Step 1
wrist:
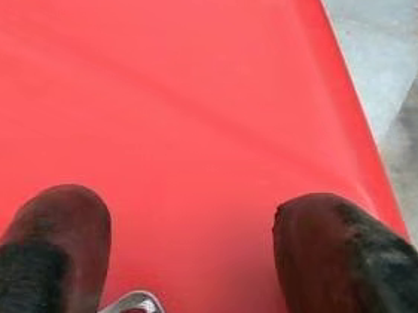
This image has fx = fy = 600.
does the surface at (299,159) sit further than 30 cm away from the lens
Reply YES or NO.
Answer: NO
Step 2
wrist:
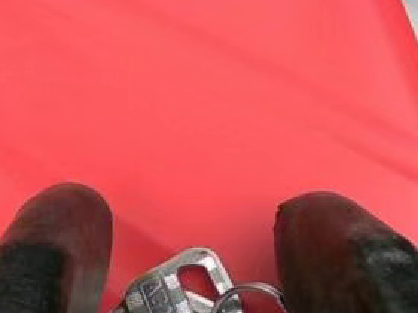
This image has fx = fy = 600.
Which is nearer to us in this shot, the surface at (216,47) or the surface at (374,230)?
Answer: surface at (374,230)
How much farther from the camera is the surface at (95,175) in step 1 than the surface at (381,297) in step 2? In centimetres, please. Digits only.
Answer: 6.8
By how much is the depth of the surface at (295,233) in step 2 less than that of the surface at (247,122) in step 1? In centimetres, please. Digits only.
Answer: 4.4
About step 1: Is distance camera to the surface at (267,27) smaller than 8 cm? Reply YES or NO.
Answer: NO
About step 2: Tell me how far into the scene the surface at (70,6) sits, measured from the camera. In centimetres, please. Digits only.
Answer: 15.2
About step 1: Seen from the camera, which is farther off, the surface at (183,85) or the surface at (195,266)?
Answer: surface at (183,85)
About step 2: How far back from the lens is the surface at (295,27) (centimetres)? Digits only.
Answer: 14.2
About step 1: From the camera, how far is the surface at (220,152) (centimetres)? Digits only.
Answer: 13.2
